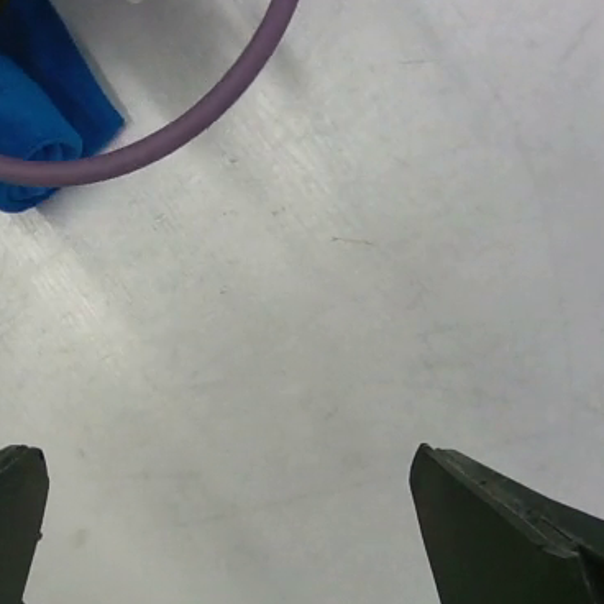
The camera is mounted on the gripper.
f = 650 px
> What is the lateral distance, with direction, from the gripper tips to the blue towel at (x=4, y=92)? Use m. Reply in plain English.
Measured sideways from the fingers, the position of the blue towel at (x=4, y=92) is 0.111 m to the left.
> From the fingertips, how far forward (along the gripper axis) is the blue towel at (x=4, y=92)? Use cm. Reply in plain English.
Depth-wise, along the approach, the blue towel at (x=4, y=92) lies in front of the fingers by 23.3 cm.
